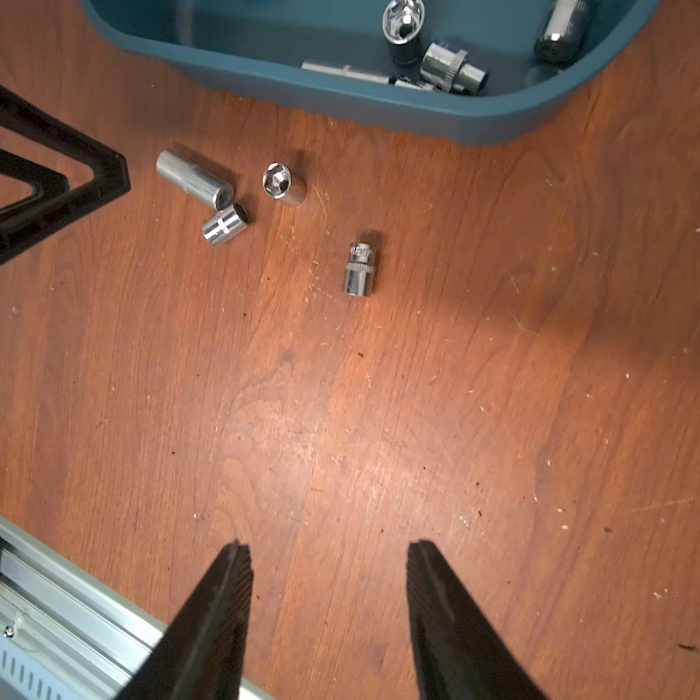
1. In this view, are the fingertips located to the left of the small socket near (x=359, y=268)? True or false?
True.
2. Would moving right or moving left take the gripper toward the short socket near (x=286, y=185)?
left
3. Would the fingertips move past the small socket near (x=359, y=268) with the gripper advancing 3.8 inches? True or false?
False.
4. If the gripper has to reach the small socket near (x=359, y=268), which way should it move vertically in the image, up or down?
up
